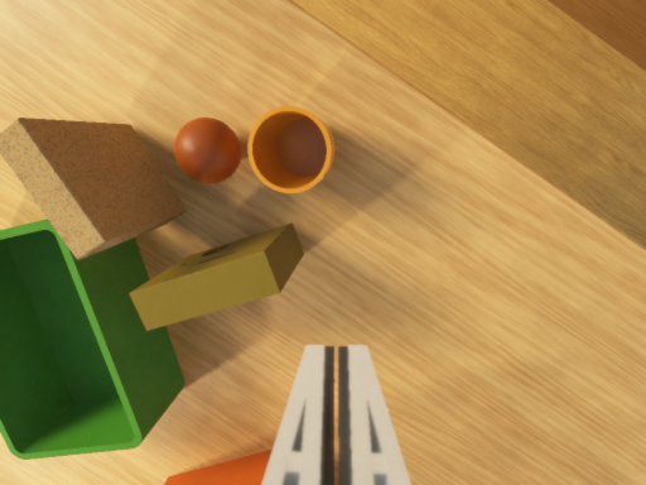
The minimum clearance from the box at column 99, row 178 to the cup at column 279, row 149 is 0.076 m.
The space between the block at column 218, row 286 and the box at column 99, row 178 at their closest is 0.029 m.
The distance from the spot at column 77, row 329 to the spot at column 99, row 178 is 0.171 m.
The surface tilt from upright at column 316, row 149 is 90 degrees.
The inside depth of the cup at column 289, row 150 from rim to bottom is 0.046 m.
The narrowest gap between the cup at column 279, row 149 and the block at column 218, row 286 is 0.029 m.
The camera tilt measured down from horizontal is 73 degrees.
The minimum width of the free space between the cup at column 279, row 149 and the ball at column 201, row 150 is 0.016 m.
